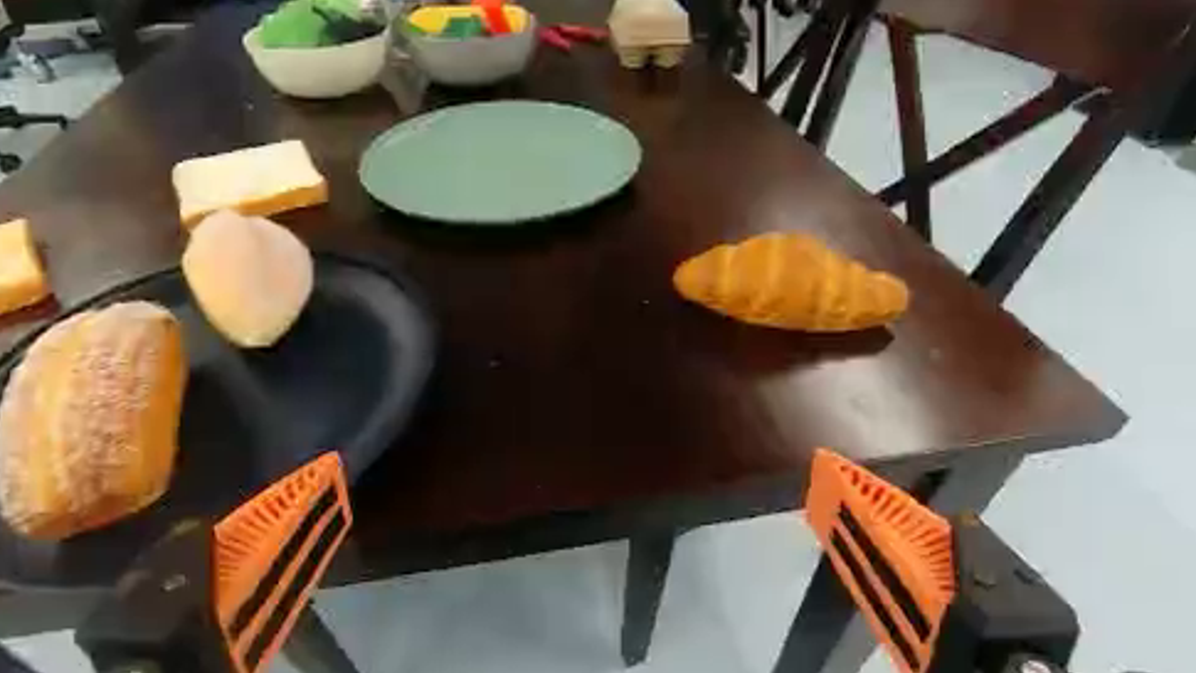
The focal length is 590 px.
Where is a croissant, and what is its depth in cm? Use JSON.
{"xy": [787, 284], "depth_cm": 35.1}
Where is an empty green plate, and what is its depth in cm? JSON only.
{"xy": [504, 163], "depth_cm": 53.9}
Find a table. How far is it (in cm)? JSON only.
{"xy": [568, 341], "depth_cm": 36.2}
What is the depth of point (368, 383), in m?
0.311
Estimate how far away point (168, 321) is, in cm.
28.2
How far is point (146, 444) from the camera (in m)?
0.240
